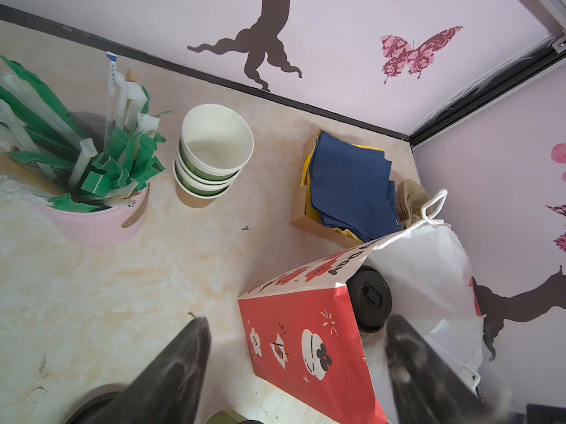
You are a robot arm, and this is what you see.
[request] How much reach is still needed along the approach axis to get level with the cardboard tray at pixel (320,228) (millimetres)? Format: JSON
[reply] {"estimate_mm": 348}
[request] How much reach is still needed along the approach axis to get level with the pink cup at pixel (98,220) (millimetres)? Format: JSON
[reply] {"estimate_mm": 148}
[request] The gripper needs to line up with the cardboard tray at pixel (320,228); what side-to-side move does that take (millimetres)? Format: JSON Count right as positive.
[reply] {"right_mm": 55}
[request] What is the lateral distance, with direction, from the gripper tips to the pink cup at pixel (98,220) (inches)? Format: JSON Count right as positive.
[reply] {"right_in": -7.5}
